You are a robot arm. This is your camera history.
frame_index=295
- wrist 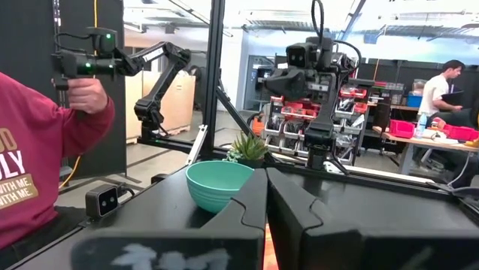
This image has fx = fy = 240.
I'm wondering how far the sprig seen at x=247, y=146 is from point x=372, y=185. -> Around 382 millimetres, point to point.
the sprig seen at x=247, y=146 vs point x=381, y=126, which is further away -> It's point x=381, y=126.
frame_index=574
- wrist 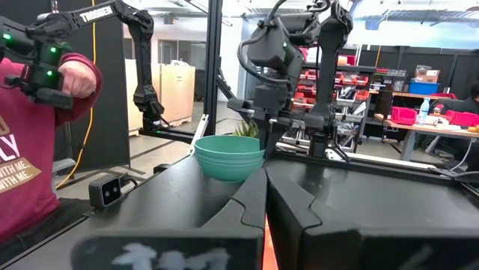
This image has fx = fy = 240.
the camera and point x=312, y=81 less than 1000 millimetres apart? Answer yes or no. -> no
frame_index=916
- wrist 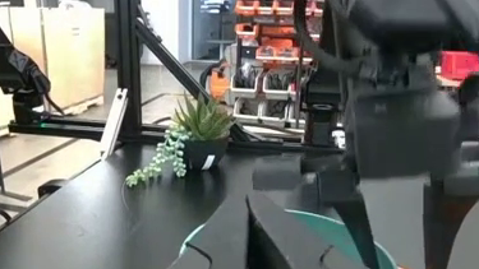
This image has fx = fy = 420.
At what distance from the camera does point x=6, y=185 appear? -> Maybe 2577 millimetres.
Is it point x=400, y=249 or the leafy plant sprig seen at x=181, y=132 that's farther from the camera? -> The leafy plant sprig seen at x=181, y=132 is the farther one.
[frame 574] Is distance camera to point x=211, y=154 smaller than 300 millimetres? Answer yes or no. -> no
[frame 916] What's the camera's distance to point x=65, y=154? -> The depth is 3198 millimetres.
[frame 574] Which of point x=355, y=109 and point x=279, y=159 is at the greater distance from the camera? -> It's point x=355, y=109.
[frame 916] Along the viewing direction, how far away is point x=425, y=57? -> Approximately 217 millimetres.
